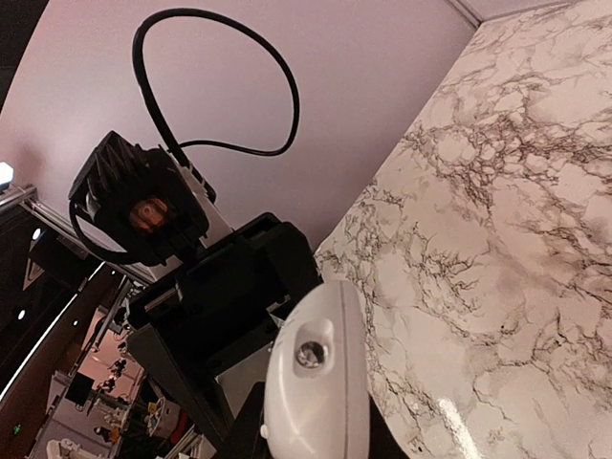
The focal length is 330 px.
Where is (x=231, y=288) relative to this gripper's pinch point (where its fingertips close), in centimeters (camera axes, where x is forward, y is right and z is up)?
(7.2, -3.7, 2.0)

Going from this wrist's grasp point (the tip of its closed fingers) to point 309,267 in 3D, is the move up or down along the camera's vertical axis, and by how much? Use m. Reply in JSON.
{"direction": "up", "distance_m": 0.032}

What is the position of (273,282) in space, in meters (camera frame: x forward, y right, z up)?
(0.178, -0.014, -0.030)

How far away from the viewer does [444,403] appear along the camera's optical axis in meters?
0.259

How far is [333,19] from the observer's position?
63.1 centimetres

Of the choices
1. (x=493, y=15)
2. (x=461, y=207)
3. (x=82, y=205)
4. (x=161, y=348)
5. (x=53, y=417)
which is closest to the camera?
(x=82, y=205)

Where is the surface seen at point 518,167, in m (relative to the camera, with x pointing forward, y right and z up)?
(0.327, 0.261, 0.070)

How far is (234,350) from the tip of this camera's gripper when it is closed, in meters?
0.101

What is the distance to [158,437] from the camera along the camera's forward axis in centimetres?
196.3

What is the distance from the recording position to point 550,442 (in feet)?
0.499

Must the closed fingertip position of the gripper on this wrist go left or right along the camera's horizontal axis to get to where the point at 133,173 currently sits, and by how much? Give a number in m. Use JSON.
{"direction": "left", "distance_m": 0.058}

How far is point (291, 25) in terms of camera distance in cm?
62.8

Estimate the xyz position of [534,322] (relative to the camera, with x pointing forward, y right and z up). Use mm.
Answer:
(224, 201, -82)

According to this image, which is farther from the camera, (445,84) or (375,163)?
(375,163)

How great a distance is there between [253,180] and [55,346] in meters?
4.752

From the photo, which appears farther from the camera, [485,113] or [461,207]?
[485,113]

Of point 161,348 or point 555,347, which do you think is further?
point 555,347

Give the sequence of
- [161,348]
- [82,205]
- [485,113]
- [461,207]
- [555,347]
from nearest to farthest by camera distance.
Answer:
[82,205] → [161,348] → [555,347] → [461,207] → [485,113]

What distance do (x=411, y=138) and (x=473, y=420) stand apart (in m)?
0.532

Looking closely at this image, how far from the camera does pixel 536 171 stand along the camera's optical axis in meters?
0.298

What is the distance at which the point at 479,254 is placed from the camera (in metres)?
0.324

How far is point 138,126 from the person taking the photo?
26.18 inches

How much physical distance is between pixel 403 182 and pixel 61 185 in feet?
2.635

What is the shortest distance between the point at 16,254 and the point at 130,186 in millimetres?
4615

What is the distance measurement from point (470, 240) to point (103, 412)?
3.290m

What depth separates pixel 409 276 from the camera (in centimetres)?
41.5

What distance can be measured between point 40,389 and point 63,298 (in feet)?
4.455
